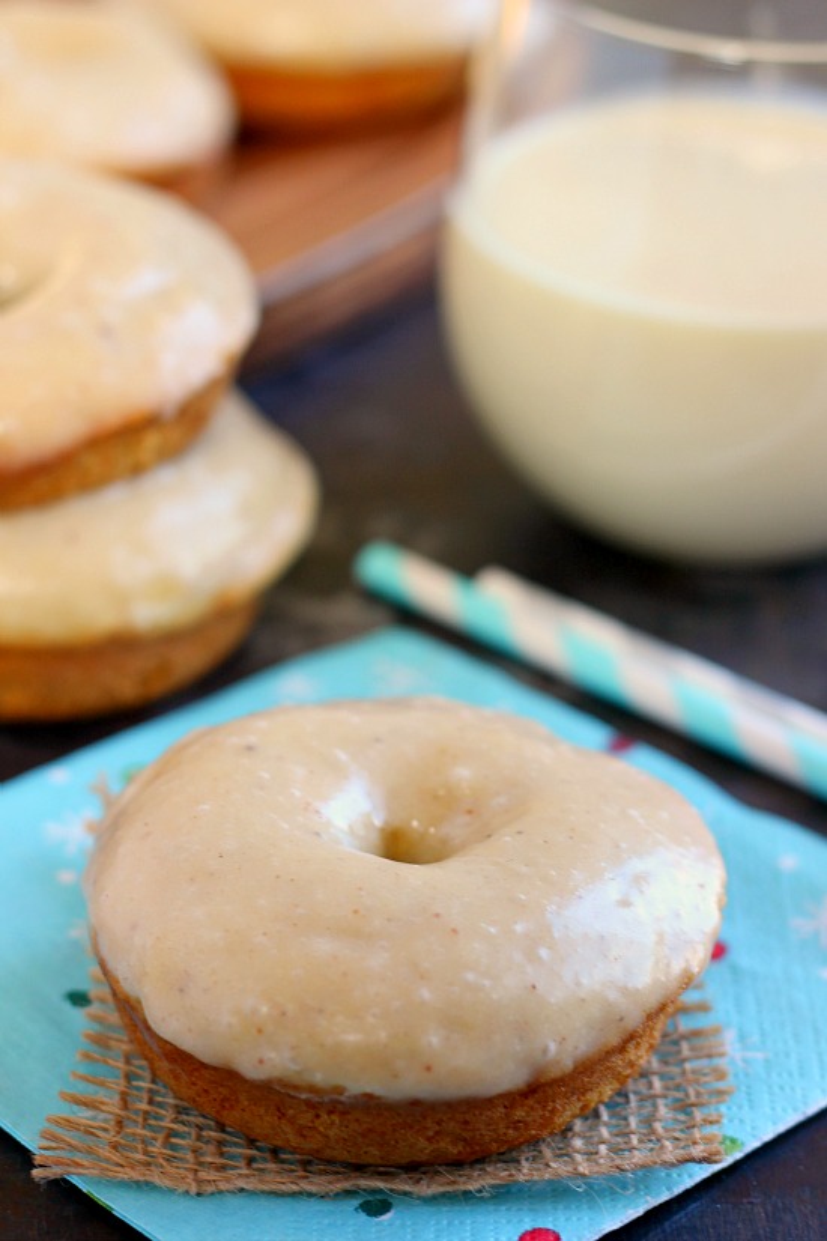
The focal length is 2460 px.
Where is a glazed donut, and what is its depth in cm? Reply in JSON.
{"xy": [397, 924], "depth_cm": 30.4}
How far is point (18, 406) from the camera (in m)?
0.388
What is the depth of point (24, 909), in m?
0.354
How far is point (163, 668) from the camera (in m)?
0.423
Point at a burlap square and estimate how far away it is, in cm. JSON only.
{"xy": [232, 1160], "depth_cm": 31.1}
